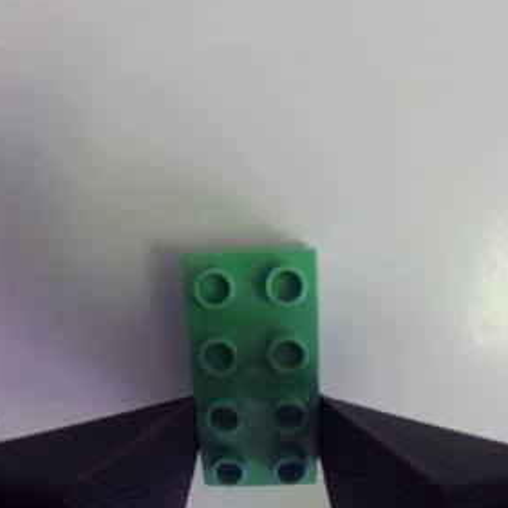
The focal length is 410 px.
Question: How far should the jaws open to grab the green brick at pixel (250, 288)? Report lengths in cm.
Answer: 3.1cm

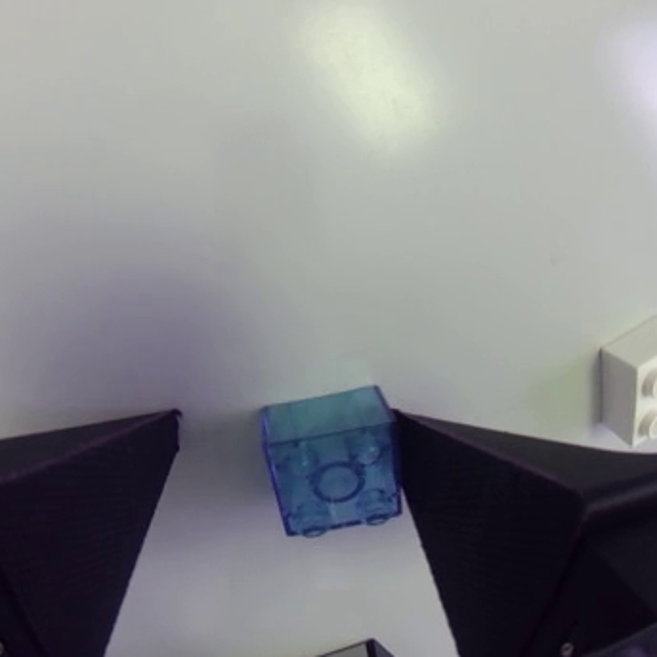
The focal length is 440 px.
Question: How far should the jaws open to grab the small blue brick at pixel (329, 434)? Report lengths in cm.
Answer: 3.2cm

